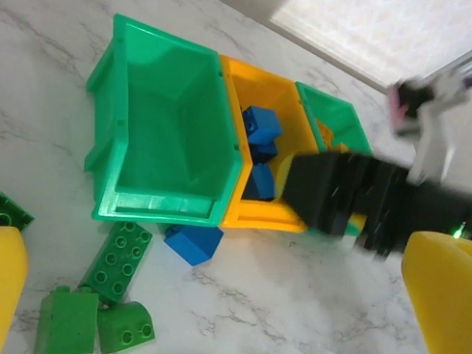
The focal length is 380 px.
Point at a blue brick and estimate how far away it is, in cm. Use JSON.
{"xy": [262, 123], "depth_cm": 41.4}
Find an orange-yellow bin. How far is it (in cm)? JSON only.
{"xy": [251, 86], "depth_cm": 44.5}
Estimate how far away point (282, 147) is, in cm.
46.7
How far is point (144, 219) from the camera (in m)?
0.31
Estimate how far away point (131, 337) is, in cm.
26.7
